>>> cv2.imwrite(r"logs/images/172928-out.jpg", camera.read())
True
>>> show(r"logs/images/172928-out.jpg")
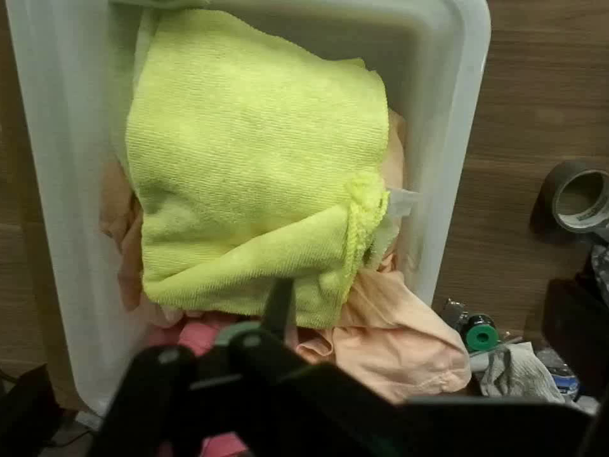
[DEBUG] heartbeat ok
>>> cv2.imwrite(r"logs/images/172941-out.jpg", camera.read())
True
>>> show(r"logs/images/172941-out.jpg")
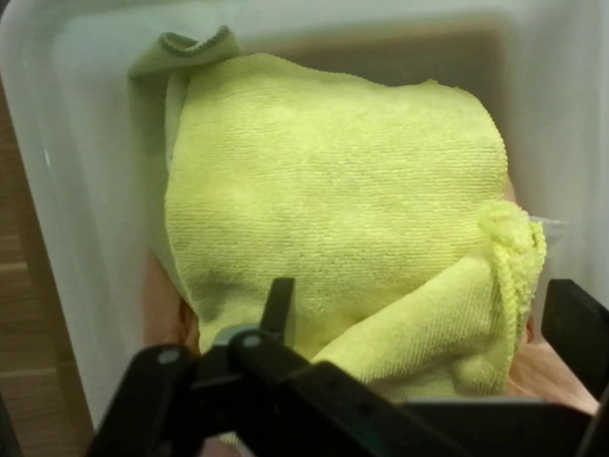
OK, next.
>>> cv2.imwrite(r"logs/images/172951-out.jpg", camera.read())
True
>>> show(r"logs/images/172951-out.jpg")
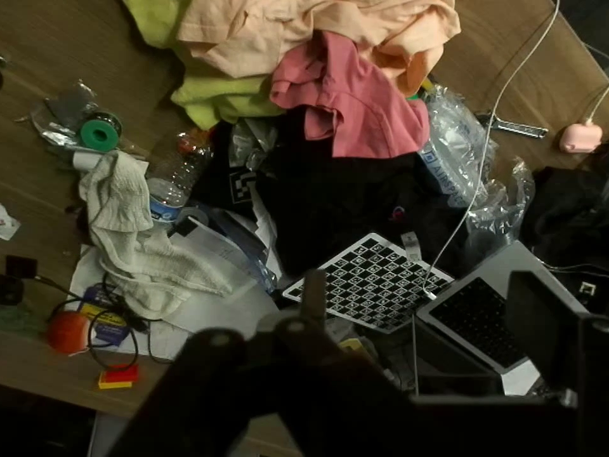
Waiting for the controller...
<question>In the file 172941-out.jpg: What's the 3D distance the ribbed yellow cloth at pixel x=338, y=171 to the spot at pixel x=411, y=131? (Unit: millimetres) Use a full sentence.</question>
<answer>The distance of the ribbed yellow cloth at pixel x=338, y=171 from the spot at pixel x=411, y=131 is about 41 mm.</answer>
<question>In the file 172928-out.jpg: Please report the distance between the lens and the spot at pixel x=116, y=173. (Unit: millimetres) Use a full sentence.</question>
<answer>In camera coordinates, the spot at pixel x=116, y=173 has a depth of 351 mm.</answer>
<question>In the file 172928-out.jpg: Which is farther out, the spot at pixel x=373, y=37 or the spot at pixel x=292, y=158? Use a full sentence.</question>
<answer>Measured from the camera, the farther of the spot at pixel x=373, y=37 and the spot at pixel x=292, y=158 is the spot at pixel x=373, y=37.</answer>
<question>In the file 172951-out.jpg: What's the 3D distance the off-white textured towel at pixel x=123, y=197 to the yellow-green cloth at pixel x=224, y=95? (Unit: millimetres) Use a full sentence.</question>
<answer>The distance separating the off-white textured towel at pixel x=123, y=197 and the yellow-green cloth at pixel x=224, y=95 is roughly 212 mm.</answer>
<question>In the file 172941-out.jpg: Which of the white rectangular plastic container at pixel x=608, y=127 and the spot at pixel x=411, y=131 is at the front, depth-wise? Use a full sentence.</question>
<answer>Measured from the camera, the closer of the white rectangular plastic container at pixel x=608, y=127 and the spot at pixel x=411, y=131 is the white rectangular plastic container at pixel x=608, y=127.</answer>
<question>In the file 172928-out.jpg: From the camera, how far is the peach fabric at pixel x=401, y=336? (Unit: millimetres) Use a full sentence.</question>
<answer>Seen from the camera, the peach fabric at pixel x=401, y=336 lies at a depth of 316 mm.</answer>
